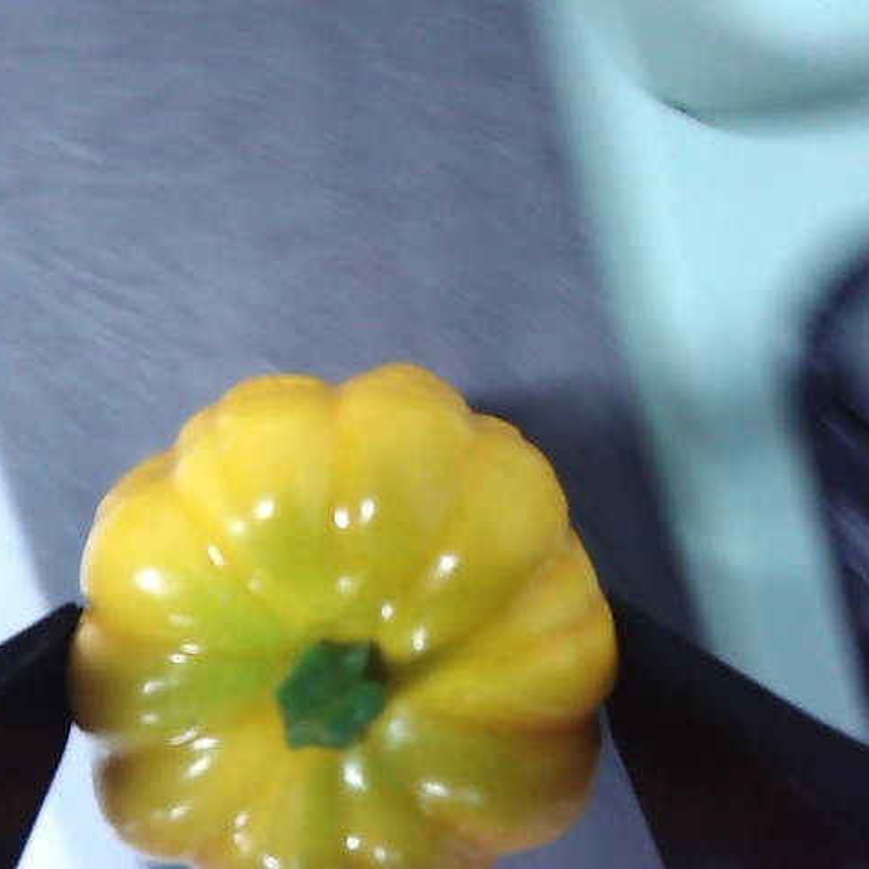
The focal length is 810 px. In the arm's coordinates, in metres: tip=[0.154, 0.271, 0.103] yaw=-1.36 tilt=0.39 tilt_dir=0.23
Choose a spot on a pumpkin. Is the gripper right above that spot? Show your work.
Pumpkin: at (344, 618)
Going straight down, the gripper lands at: (344, 627)
Offset right in the image ≈ 0.000 m
Offset up in the image ≈ 0.008 m
Image right, in the arm's axes = (cos(yaw), sin(yaw)) = (cos(-1.36), sin(-1.36)) = (0.209, -0.978)
Image up, in the arm's axes = (-sin(yaw), cos(yaw)) = (0.978, 0.209)
Move = offset right * image right + offset up * image up = 0.000 * (0.209, -0.978) + 0.008 * (0.978, 0.209) = (0.008, 0.002) m
Target = tip + move = (0.154, 0.271) + (0.008, 0.002) = (0.162, 0.273) m
Distance to move = sqrt(0.008^2 + 0.002^2) = 0.008 m
Lined up (within 0.02 m)? 0.008 < 0.02, so yes
